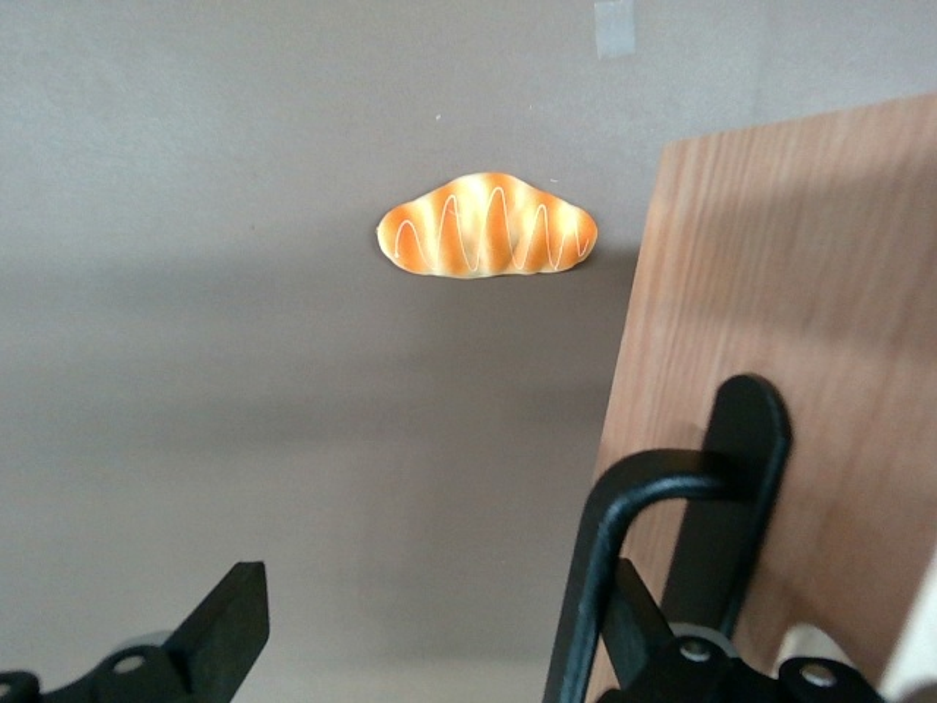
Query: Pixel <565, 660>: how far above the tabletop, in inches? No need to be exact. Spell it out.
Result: ten inches
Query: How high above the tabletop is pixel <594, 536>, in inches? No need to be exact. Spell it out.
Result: ten inches
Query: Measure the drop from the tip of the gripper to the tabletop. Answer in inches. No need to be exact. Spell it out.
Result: nine inches
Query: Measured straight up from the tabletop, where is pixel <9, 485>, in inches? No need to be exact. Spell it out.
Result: zero inches
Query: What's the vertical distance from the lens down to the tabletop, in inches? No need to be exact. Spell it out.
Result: fifteen inches
